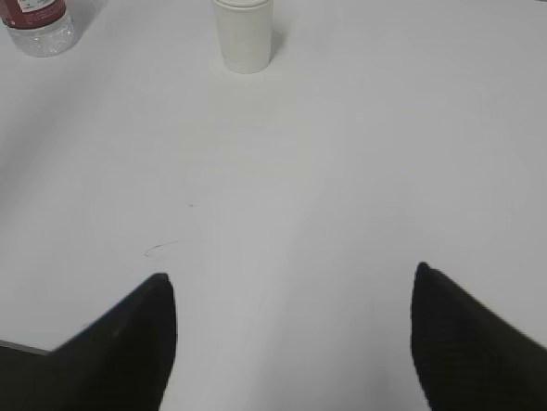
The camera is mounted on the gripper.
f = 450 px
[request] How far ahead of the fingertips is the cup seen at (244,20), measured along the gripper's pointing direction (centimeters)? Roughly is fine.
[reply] 37 cm
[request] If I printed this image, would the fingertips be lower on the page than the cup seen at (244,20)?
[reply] yes
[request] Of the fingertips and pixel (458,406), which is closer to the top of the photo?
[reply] the fingertips
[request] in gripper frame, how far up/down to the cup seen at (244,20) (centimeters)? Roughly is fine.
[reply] 5 cm up
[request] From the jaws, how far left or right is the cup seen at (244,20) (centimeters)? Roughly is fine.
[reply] 4 cm left
